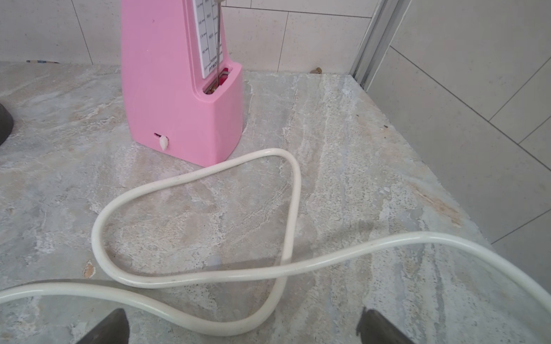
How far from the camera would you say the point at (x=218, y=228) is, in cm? 19.4cm or so.
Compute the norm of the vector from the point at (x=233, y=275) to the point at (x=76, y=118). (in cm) ~25.6cm
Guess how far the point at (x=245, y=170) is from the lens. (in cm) Around 24.4cm.
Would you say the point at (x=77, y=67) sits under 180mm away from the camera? No.
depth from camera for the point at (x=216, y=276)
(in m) It's about 0.156m away.
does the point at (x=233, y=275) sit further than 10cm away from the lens Yes.
